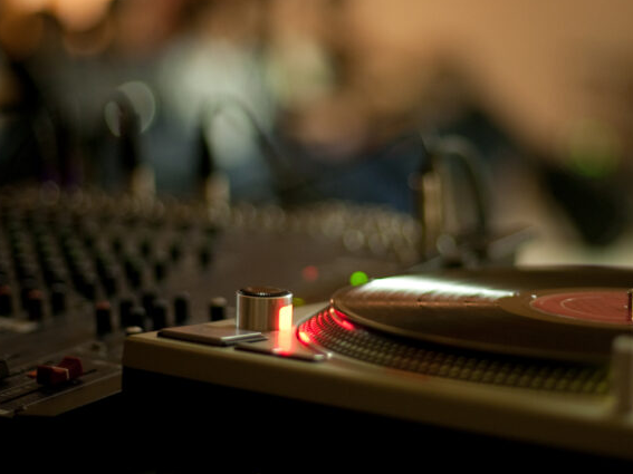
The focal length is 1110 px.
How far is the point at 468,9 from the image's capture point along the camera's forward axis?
8.80 meters

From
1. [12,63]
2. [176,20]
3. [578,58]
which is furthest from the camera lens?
[578,58]

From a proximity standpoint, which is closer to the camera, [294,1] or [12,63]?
[12,63]

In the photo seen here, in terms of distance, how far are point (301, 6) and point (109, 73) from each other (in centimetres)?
308

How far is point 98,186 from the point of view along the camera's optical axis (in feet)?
5.53

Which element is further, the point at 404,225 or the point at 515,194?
the point at 515,194

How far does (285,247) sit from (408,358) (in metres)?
0.59

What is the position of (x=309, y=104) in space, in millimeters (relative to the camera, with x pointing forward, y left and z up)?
(7485, 45, 896)

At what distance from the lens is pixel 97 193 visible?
1537 mm

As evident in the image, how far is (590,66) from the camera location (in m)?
8.50

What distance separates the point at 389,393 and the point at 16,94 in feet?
14.1

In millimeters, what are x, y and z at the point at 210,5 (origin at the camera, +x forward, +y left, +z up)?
(6474, 616, 1351)

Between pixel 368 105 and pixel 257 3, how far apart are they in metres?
0.98

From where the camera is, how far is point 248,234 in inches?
48.6

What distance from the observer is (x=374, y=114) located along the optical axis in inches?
277

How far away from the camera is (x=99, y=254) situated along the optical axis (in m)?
1.03

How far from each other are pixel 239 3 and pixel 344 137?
1.03 metres

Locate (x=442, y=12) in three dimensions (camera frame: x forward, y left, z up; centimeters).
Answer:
(887, -101, 180)

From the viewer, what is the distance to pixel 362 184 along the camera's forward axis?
4.47 m

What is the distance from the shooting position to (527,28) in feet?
28.4

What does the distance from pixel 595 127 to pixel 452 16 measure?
4.83 ft

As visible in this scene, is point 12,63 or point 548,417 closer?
point 548,417

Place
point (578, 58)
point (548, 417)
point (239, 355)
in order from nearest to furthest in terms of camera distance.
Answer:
point (548, 417)
point (239, 355)
point (578, 58)
